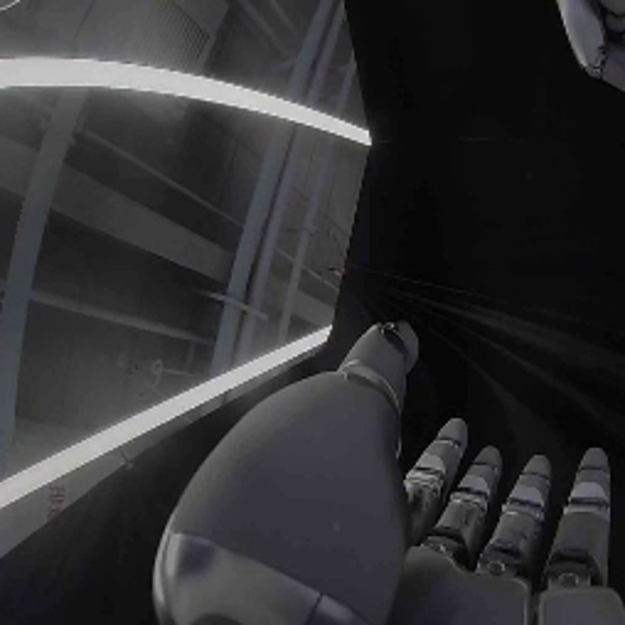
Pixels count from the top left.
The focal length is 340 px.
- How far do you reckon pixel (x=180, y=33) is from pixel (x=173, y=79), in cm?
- ~81.7 centimeters
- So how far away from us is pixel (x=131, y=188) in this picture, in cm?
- ~191.0 centimeters
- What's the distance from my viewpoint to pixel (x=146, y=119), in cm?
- ~189.4 centimeters
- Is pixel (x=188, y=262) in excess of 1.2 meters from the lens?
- Yes
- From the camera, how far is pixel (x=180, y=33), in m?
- ~1.810 meters
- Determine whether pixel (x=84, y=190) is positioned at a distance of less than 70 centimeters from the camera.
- No
